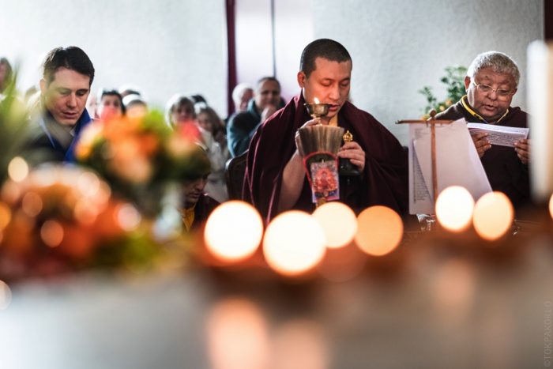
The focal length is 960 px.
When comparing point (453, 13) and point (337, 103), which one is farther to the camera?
point (453, 13)

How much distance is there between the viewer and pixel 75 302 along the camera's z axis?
1.16 m

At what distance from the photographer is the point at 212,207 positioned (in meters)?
3.37

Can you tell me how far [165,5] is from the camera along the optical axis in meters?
10.3

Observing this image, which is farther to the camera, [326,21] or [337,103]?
[326,21]

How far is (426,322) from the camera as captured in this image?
3.48 ft

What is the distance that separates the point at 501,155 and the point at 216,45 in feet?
23.4

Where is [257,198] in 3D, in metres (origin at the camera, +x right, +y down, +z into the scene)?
(-0.06, 0.05, 3.06)

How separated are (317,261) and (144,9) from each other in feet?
29.5

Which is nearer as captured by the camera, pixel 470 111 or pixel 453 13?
pixel 470 111

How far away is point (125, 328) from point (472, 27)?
606cm

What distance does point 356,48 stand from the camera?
7.61 meters

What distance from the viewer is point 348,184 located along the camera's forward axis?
3.05 m

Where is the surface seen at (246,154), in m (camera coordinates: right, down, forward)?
(-0.11, -0.11, 3.37)

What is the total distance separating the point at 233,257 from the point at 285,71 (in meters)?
8.14

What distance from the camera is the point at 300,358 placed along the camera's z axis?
91 cm

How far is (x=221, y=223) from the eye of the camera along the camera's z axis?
1.75 m

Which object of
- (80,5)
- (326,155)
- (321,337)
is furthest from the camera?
(80,5)

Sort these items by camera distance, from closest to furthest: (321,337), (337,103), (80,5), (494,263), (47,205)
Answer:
(321,337)
(47,205)
(494,263)
(337,103)
(80,5)

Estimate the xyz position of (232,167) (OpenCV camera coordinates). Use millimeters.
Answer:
(-153, -58, 3336)

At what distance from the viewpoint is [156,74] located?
10.3 metres

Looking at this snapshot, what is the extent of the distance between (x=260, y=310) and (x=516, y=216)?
2.12 meters

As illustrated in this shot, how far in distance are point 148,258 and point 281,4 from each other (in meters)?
8.54
